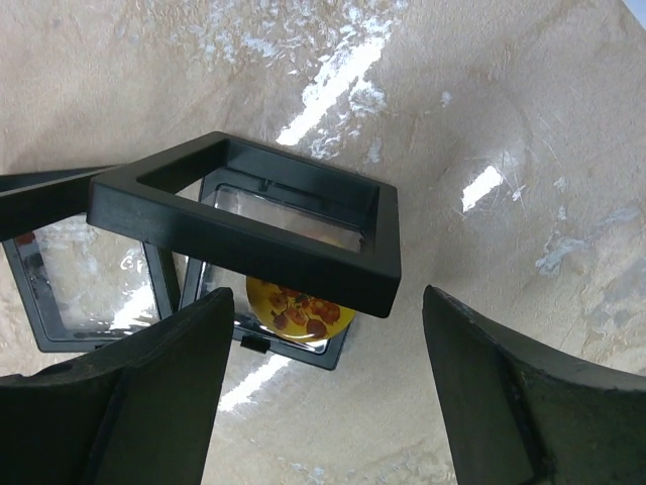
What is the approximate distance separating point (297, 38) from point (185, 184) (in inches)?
2.59

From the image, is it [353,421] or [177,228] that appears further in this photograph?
[353,421]

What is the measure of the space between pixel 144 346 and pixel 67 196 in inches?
2.04

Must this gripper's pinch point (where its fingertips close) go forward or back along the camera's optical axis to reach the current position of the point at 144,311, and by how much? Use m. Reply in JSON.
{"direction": "forward", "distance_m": 0.026}

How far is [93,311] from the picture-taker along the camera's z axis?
17.9cm

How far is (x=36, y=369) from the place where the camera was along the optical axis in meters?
0.20

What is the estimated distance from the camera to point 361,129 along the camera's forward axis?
14.3 cm

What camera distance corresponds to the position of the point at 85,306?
17.8 centimetres

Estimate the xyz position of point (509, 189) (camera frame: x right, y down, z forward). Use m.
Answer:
(0.066, -0.022, 0.146)

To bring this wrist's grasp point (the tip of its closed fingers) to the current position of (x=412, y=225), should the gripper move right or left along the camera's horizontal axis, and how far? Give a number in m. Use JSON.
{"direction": "right", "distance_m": 0.033}

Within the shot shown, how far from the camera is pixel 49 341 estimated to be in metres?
0.18

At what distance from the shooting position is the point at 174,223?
0.08m

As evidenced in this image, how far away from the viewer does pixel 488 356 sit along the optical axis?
8.8 centimetres

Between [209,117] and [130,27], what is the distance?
0.04 metres

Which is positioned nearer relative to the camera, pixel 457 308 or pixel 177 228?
pixel 177 228

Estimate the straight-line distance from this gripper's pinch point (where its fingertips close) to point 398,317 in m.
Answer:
0.04

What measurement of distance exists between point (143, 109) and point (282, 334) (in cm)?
10.1

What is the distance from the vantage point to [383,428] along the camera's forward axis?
0.18m

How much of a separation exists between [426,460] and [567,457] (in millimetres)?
143

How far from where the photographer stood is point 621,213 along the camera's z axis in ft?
0.48

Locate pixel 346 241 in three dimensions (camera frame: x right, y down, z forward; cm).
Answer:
(0.6, -0.2, 14.7)

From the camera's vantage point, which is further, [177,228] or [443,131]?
[443,131]

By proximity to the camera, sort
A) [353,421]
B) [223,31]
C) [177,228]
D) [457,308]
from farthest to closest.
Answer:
[353,421]
[223,31]
[457,308]
[177,228]

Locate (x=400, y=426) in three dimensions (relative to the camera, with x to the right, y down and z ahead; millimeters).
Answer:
(32, 83, 183)

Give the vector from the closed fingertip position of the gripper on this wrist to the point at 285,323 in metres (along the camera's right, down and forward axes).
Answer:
(-0.016, 0.011, 0.003)

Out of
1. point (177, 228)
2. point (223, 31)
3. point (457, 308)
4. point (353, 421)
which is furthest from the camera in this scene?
point (353, 421)

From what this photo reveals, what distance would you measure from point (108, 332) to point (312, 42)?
15.1cm
